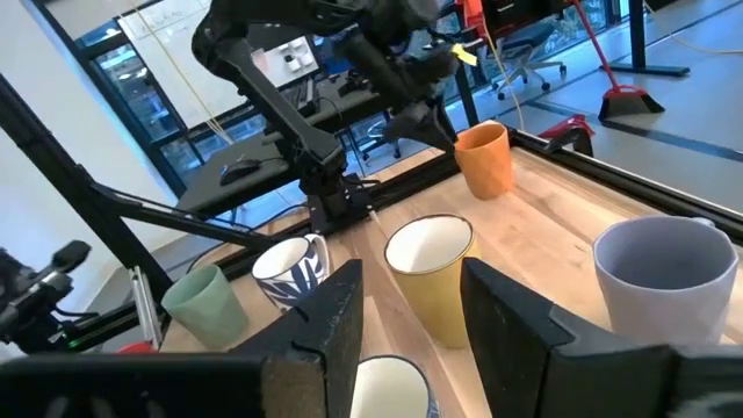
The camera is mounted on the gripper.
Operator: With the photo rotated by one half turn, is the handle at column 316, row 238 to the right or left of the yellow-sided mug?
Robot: Right.
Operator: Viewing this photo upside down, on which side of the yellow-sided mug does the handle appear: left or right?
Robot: Right.
